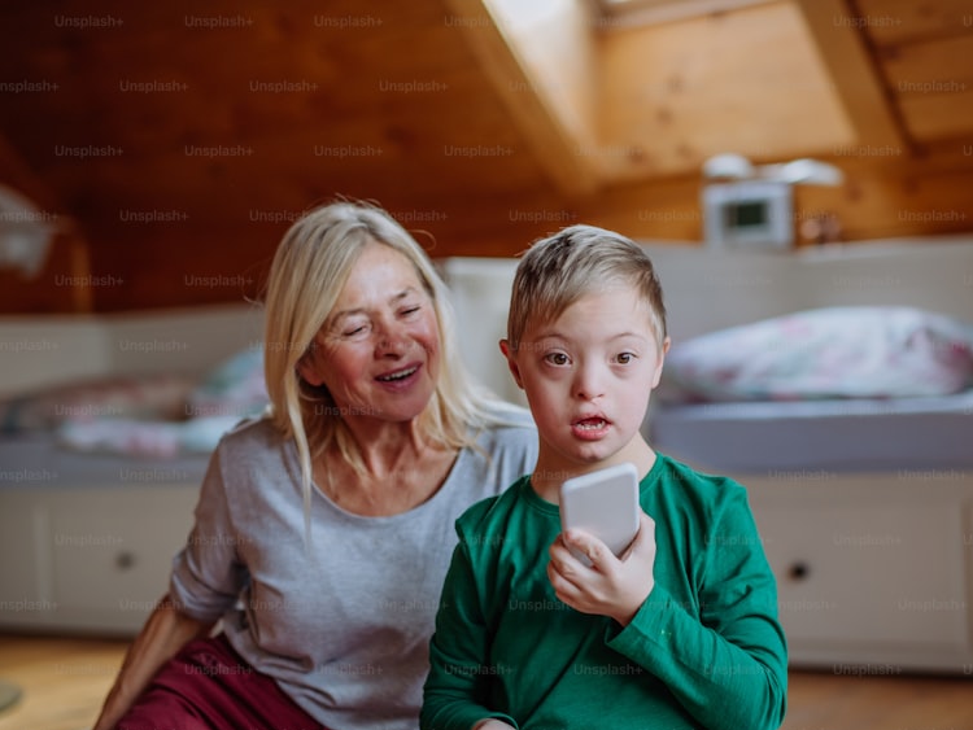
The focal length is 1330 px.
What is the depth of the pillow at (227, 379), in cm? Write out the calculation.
Opposite edges: (189, 400), (268, 400)
Real size ≈ 22.4 cm
Apparent size = 268 - 189 = 79 px
Depth = focal length * real size / apparent size = 1330 * 22.4 / 79 = 377.1 cm
